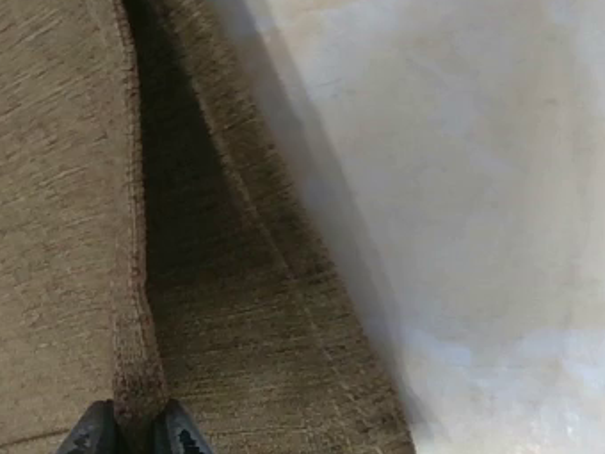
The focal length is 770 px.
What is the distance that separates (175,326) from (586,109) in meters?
0.083

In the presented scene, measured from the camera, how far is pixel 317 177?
0.449 ft

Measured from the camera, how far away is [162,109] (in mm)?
135

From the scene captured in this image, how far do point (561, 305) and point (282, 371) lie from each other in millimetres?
52

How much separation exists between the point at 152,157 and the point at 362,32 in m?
0.043

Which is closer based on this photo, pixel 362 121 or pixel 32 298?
pixel 362 121

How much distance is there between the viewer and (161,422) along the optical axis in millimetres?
123

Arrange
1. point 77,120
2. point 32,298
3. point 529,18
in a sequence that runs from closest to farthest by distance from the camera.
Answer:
1. point 529,18
2. point 77,120
3. point 32,298

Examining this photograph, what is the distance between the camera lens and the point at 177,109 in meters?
0.134

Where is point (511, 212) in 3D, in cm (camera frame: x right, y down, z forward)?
(3.2, -0.2, 12.9)

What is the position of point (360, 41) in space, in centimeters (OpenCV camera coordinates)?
(0.8, -2.8, 12.4)

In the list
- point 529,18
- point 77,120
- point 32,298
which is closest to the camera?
point 529,18

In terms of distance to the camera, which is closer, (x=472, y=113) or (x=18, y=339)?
(x=472, y=113)

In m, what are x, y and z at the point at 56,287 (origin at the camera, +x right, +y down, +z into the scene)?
(-0.055, 0.013, 0.166)

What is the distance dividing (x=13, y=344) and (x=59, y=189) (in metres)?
0.049

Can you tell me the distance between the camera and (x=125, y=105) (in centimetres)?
13.3

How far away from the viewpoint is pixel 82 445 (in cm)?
10.7

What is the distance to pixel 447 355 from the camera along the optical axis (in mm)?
146

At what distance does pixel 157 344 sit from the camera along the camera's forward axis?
0.520 ft

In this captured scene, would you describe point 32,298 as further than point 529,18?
Yes

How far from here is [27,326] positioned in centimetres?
17.4

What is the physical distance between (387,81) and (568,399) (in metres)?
0.065

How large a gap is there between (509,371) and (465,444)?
2.0cm
